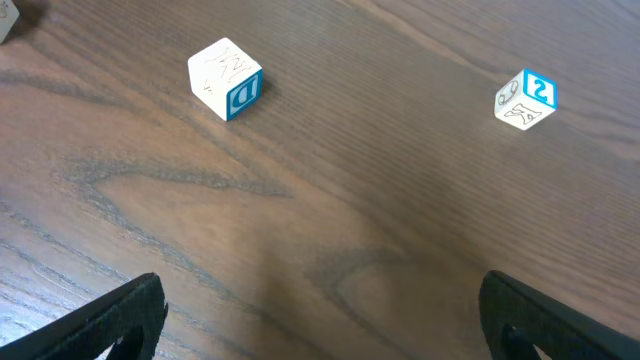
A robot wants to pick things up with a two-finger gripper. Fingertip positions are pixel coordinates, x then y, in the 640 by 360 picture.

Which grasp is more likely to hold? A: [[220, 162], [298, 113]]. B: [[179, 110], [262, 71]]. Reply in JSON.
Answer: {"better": "B", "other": "misses"}

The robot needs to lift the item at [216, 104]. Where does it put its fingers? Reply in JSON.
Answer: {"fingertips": [[171, 87], [276, 92]]}

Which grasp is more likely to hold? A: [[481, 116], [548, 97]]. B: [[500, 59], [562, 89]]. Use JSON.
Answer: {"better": "A", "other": "misses"}

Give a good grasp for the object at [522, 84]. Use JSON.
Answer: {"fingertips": [[482, 89], [549, 124]]}

